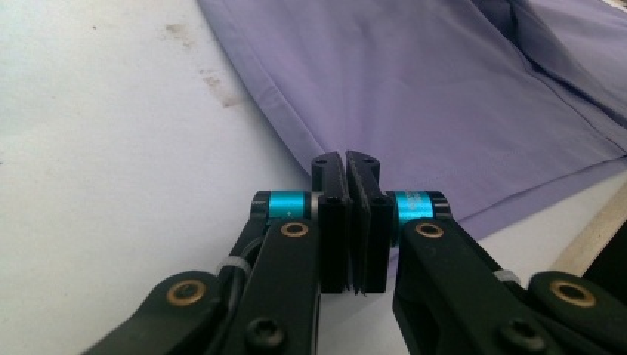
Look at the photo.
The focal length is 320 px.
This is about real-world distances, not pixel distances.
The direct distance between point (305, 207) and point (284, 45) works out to 12.9 centimeters.
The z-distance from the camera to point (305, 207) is 8.7 centimeters.
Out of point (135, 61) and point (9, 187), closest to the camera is point (9, 187).
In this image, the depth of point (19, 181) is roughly 11.5 centimeters.
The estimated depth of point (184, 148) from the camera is 13.7 centimeters.
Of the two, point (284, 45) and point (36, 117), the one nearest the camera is point (36, 117).
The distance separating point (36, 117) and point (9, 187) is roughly 3.5 centimeters.
